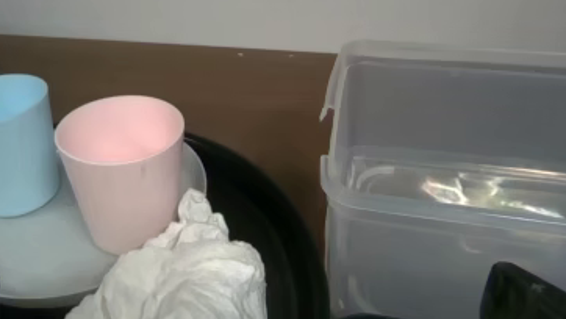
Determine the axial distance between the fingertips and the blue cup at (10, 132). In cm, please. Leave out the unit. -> 21.3
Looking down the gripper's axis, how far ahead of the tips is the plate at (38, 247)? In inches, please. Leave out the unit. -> 7.7
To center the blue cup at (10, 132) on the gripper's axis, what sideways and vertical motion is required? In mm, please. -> left: 146 / down: 82
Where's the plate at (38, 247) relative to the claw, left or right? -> left
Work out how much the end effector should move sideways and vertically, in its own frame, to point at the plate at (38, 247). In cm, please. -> left: 13.5 / down: 16.1
